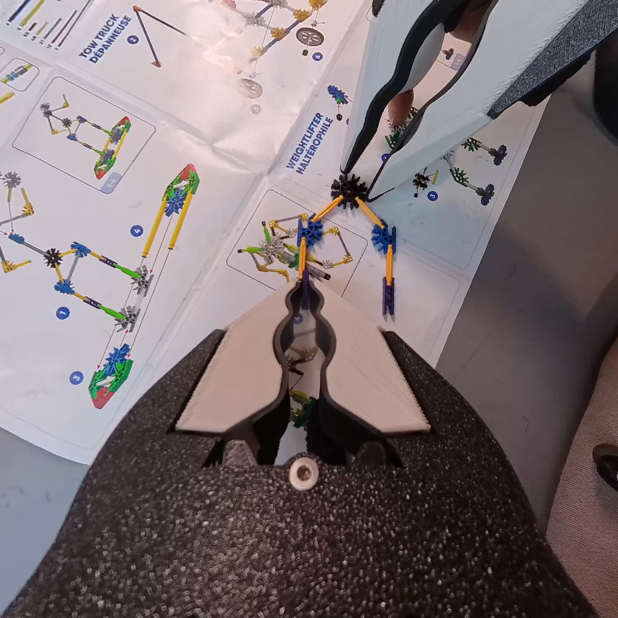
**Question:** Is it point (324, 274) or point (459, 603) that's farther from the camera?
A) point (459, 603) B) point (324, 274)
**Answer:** B)

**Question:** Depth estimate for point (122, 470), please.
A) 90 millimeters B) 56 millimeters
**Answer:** B)

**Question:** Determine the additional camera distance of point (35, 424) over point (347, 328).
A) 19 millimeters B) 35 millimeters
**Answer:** B)

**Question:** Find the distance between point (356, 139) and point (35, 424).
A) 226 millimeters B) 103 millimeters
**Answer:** A)

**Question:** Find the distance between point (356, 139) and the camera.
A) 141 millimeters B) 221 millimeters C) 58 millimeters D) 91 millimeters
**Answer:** A)

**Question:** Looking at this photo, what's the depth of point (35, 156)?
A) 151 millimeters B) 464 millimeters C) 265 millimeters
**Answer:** A)

